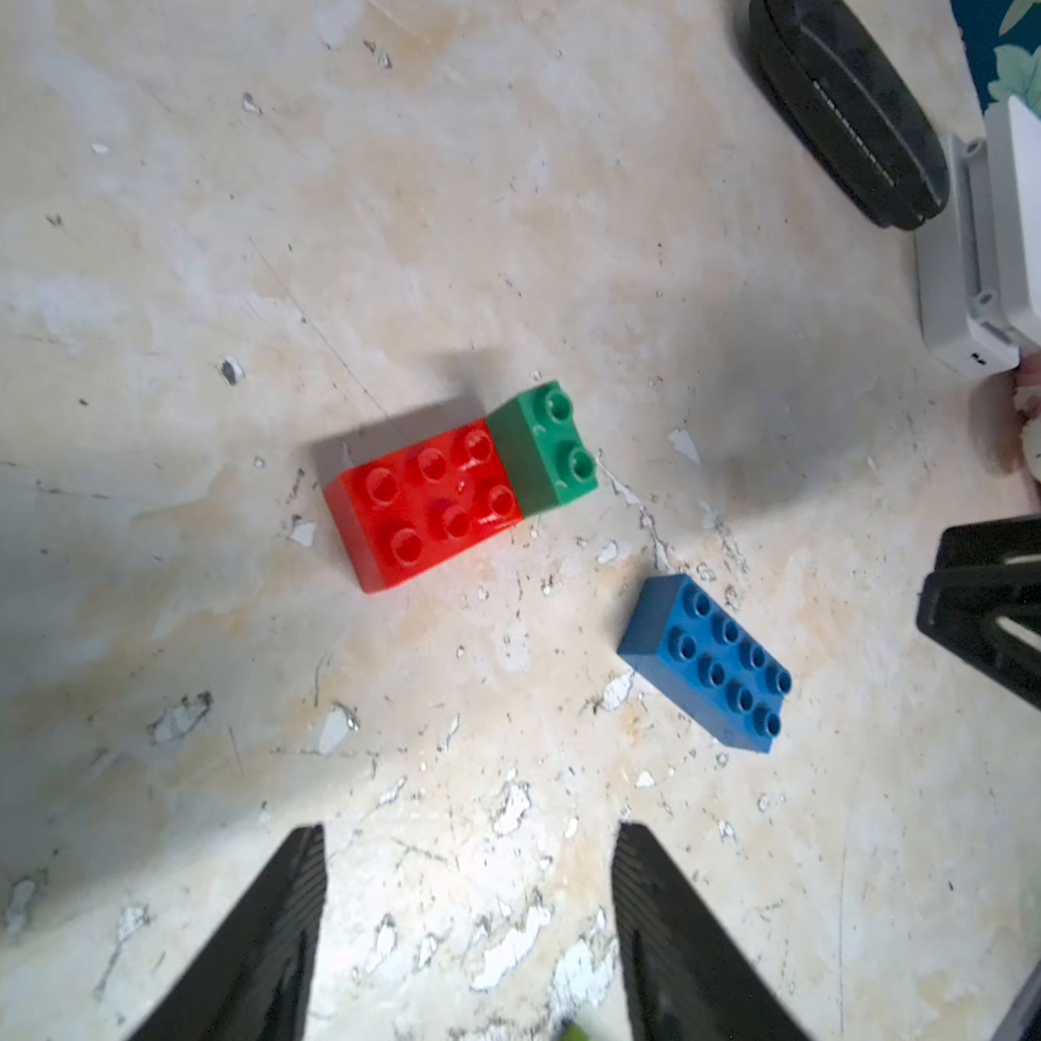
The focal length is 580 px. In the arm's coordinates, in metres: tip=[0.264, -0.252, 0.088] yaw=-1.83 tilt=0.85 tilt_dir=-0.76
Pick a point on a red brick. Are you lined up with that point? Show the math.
Red brick: at (426, 502)
Spot straight below the gripper: (347, 785)
Gap right in the picture ≈ 0.012 m
Gap up in the picture ≈ 0.071 m
Picture right, in the arm's axes = (cos(yaw), sin(yaw)) = (cos(-1.83), sin(-1.83)) = (-0.256, -0.967)
Picture up, in the arm's axes = (-sin(yaw), cos(yaw)) = (0.967, -0.256)
Move = gap right × picture right + gap up × picture up = 0.012 × (-0.256, -0.967) + 0.071 × (0.967, -0.256) = (0.066, -0.030) m
Target = tip + move = (0.264, -0.252) + (0.066, -0.030) = (0.330, -0.282) m
Distance to move = √(0.066² + (-0.030)²) = 0.072 m
Lined up (within 0.02 m)? 0.072 ≥ 0.02, so no
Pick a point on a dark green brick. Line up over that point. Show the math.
Dark green brick: at (542, 451)
Spot straight below the gripper: (347, 785)
Gap right in the picture ≈ 0.040 m
Gap up in the picture ≈ 0.085 m
Picture right, in the arm's axes = (cos(yaw), sin(yaw)) = (cos(-1.83), sin(-1.83)) = (-0.256, -0.967)
Picture up, in the arm's axes = (-sin(yaw), cos(yaw)) = (0.967, -0.256)
Move = gap right × picture right + gap up × picture up = 0.040 × (-0.256, -0.967) + 0.085 × (0.967, -0.256) = (0.072, -0.060) m
Target = tip + move = (0.264, -0.252) + (0.072, -0.060) = (0.336, -0.312) m
Distance to move = √(0.072² + (-0.060)²) = 0.094 m
Lined up already (within 0.02 m)? 0.094 ≥ 0.02, so no
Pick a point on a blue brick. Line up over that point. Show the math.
Blue brick: at (710, 662)
Spot straight below the gripper: (347, 785)
Gap right in the picture ≈ 0.117 m
Gap up in the picture ≈ 0.032 m
Picture right, in the arm's axes = (cos(yaw), sin(yaw)) = (cos(-1.83), sin(-1.83)) = (-0.256, -0.967)
Picture up, in the arm's axes = (-sin(yaw), cos(yaw)) = (0.967, -0.256)
Move = gap right × picture right + gap up × picture up = 0.117 × (-0.256, -0.967) + 0.032 × (0.967, -0.256) = (0.001, -0.121) m
Target = tip + move = (0.264, -0.252) + (0.001, -0.121) = (0.265, -0.373) m
Distance to move = √(0.001² + (-0.121)²) = 0.121 m
Lined up already (within 0.02 m)? 0.121 ≥ 0.02, so no
